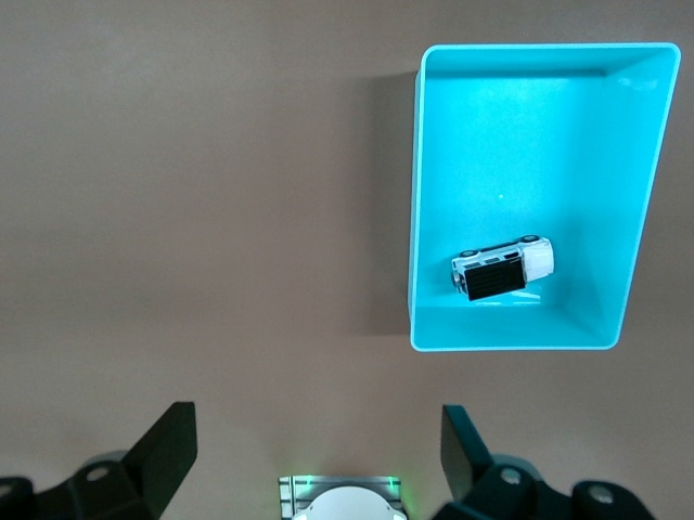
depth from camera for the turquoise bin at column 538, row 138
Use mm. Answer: 507
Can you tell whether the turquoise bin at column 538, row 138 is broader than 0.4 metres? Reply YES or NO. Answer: NO.
